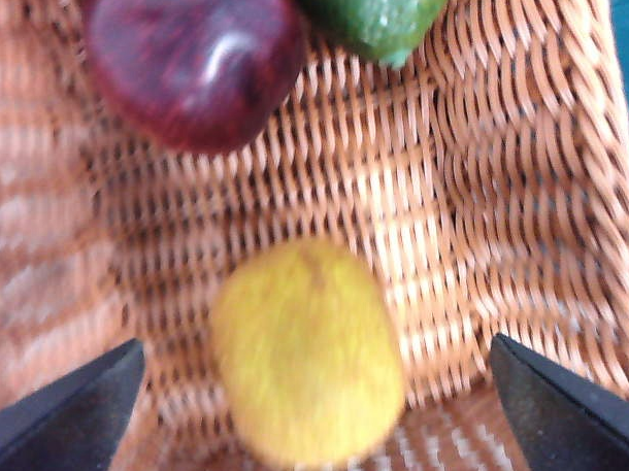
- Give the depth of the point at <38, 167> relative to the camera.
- 6.1 inches
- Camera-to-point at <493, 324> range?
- 6.9 inches
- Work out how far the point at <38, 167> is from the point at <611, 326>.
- 7.1 inches
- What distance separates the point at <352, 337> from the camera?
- 5.2 inches
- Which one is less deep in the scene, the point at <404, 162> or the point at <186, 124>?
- The point at <186, 124>
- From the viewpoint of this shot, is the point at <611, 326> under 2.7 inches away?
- No
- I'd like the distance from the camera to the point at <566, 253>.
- 5.3 inches
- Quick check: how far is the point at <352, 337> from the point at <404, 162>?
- 3.0 inches
